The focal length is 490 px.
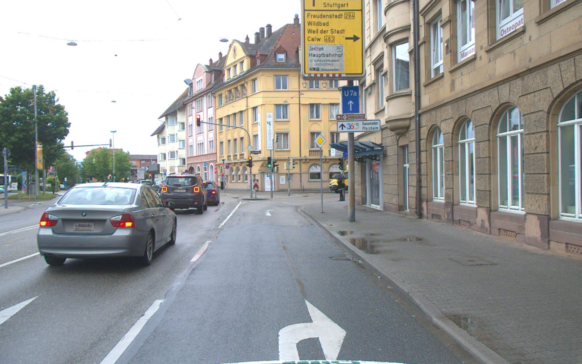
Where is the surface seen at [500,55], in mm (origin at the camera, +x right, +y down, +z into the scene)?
(4711, -2718, 11265)

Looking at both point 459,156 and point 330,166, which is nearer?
point 459,156

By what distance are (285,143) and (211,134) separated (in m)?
19.6

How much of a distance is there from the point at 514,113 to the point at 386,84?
10427 mm

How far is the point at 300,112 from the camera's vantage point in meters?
57.2

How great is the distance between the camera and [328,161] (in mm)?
57379

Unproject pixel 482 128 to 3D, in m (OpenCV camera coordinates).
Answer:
(4.65, -1.21, 12.18)

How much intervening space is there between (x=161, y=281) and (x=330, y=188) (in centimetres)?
4317

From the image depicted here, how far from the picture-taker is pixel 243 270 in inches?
334

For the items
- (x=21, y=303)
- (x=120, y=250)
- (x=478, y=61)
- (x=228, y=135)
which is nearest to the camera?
(x=21, y=303)

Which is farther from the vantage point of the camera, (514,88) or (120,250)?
(514,88)

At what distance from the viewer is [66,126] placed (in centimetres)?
4983

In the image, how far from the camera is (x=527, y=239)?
1029 centimetres

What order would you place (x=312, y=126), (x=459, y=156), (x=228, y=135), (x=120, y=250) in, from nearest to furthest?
(x=120, y=250), (x=459, y=156), (x=312, y=126), (x=228, y=135)

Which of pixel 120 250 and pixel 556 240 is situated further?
pixel 556 240

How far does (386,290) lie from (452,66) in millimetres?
8879

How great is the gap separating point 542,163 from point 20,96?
4854cm

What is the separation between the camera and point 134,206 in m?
8.08

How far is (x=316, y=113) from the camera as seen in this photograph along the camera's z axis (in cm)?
5745

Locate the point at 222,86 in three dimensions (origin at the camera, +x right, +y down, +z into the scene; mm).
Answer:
(-10075, -12047, 67268)

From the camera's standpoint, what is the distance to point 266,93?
5699 centimetres

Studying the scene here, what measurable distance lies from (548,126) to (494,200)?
279 centimetres

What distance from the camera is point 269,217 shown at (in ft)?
65.1
